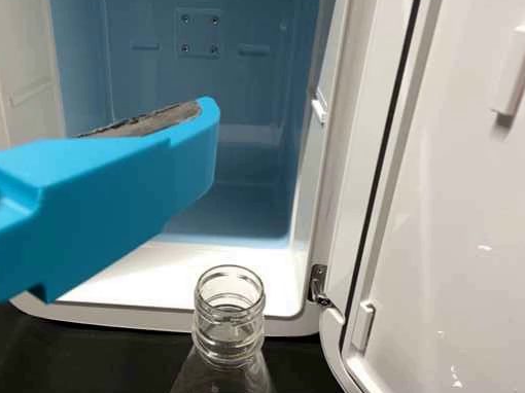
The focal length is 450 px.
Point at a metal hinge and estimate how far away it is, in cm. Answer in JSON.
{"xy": [317, 277], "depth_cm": 33.3}
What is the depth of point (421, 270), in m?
0.244
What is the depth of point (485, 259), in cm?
20.7
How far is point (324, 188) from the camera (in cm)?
30.2
